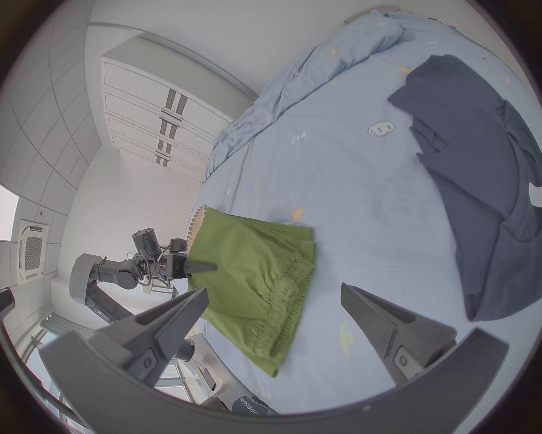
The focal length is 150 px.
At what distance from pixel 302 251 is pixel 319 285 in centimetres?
6.2

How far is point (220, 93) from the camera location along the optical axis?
3.598 ft

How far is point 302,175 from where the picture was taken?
328mm

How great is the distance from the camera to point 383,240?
0.546ft

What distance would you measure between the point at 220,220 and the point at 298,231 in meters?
0.151

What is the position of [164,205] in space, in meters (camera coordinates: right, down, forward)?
(-1.994, -0.237, 2.403)

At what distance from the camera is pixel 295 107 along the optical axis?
46.4cm

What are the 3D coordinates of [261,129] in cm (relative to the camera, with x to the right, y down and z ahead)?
(-4.2, -40.6, 61.4)

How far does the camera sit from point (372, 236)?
0.180 m

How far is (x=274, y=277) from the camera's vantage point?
8.60 inches

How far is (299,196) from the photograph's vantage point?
1.030 feet

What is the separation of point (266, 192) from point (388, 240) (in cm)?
31.9

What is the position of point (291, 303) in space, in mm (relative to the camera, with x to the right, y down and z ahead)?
(34, 134, 209)

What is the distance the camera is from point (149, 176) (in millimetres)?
2049

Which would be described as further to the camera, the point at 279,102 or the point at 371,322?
the point at 279,102

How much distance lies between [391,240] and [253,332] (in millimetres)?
265

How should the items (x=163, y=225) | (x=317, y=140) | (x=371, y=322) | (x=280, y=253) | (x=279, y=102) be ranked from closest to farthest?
(x=371, y=322)
(x=280, y=253)
(x=317, y=140)
(x=279, y=102)
(x=163, y=225)

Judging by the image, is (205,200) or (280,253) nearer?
(280,253)

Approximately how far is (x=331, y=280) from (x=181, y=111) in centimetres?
168.0

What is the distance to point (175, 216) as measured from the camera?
2608mm

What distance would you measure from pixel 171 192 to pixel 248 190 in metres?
2.543

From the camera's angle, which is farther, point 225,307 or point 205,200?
point 205,200

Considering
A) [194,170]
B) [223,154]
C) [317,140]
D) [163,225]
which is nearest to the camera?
[317,140]
